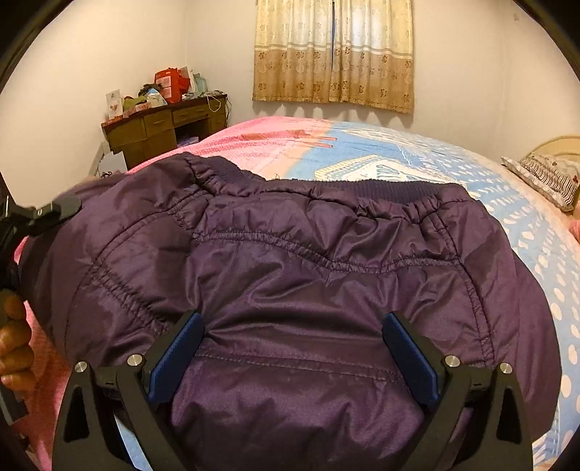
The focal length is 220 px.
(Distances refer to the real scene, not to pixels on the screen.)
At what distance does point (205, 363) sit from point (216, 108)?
7.627ft

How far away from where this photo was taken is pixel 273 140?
1.839ft

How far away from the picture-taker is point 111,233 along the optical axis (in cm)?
10.8

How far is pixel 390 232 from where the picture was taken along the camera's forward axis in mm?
147

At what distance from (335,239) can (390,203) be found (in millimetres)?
66

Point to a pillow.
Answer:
(547, 177)

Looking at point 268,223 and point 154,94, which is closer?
point 268,223

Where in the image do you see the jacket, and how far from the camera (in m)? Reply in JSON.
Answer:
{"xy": [308, 271], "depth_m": 0.130}

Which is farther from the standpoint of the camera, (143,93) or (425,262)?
(143,93)

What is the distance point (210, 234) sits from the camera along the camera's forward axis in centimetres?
14.7

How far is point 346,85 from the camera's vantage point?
150.1 cm

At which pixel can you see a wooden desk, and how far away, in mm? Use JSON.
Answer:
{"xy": [163, 126], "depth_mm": 1261}

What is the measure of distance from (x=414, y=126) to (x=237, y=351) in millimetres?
2213

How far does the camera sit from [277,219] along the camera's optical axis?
14.3cm

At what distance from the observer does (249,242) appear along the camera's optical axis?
13.6 cm

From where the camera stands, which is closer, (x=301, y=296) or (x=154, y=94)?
(x=301, y=296)

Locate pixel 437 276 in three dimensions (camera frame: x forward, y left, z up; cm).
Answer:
(12.1, -9.4, -1.7)

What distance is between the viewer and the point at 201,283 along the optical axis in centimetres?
12.3

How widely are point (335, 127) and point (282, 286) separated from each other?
88.2 cm

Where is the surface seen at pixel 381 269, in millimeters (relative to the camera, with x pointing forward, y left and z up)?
(134, -58, -13)
